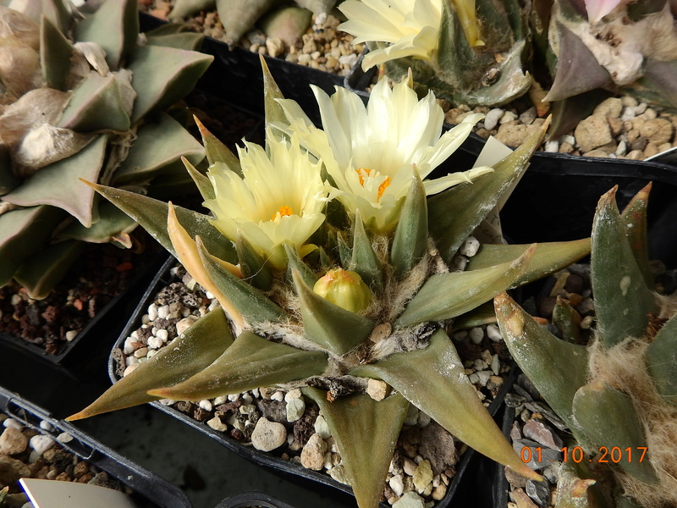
Q1. How far is the pale yellow flower at pixel (380,146) located from the pebble at pixel (532,447) in centimeters?
A1. 9 cm

Q2. How far off is the flower bud at pixel (344,289) from whoever took this picture in centimeters?
A2. 18 cm

Q3. longest dimension the pale yellow flower at pixel (380,146)
In centimeters, please.
A3. 5 cm

